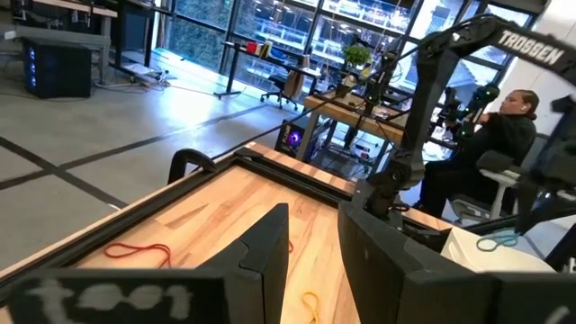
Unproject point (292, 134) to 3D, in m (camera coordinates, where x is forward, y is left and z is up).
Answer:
(2.658, -0.028, 0.275)

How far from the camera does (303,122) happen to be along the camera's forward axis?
2.77 m

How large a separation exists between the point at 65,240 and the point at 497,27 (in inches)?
28.66

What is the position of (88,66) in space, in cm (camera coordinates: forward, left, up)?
(298.2, 208.0, 102.0)

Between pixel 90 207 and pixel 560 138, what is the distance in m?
2.01

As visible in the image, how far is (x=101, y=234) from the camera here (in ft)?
1.29

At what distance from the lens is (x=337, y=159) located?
124.70 inches

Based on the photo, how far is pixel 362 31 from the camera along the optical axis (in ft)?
14.19

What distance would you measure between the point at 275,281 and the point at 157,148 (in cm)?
277.9

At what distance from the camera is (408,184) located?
2.009 feet

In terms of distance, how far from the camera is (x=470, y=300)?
4.2 centimetres

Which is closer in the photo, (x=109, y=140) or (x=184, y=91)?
(x=109, y=140)

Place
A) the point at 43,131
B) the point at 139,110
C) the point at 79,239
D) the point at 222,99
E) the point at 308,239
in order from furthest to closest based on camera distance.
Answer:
the point at 222,99 > the point at 139,110 > the point at 43,131 > the point at 308,239 > the point at 79,239

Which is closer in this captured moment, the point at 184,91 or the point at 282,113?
the point at 184,91

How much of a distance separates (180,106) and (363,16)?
114.62 inches

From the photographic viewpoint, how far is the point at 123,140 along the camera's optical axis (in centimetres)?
252.0

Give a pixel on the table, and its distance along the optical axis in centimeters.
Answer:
(380,127), 185.8 centimeters

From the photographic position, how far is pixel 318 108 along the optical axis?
1929 mm
